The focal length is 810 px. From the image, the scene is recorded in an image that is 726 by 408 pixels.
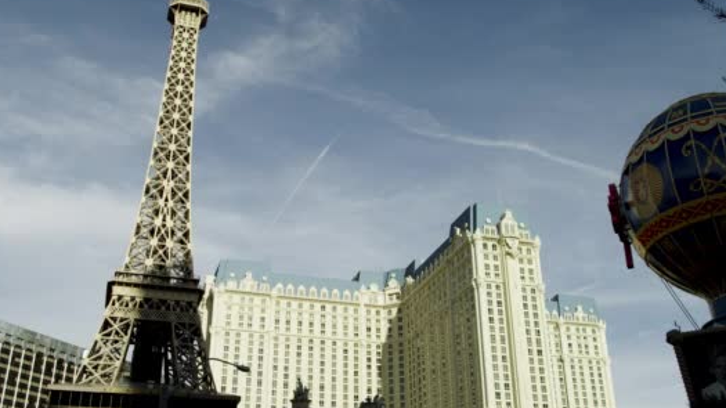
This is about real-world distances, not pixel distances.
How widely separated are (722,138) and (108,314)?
55.7 meters

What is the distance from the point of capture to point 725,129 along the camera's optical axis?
5042cm

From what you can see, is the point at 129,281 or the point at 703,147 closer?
the point at 703,147

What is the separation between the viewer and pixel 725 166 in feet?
163

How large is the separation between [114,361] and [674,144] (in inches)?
2030

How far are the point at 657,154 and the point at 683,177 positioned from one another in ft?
8.36

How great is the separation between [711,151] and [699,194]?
2.85 meters

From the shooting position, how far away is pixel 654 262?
179ft

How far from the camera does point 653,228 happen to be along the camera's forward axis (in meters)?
52.7

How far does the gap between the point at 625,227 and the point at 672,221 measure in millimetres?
6239

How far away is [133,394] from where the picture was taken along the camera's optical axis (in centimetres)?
7140

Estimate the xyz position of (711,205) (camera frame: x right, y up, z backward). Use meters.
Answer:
(21.58, -0.09, -49.67)

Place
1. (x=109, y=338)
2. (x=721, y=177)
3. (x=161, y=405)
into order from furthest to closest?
(x=109, y=338) > (x=721, y=177) > (x=161, y=405)

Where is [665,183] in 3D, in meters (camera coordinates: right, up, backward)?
(19.41, 1.33, -51.46)

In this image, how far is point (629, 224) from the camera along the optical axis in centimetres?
5552

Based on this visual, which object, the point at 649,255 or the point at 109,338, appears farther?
the point at 109,338

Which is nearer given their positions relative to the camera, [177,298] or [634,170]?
[634,170]

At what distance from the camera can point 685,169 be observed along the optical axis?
166 feet

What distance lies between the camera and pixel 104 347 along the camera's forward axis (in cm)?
7476

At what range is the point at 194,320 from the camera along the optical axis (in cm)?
7949

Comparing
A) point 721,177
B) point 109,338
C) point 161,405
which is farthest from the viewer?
point 109,338

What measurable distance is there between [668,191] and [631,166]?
3.83 meters

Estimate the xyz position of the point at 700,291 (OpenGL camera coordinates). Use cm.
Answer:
(2267, -585, -5397)
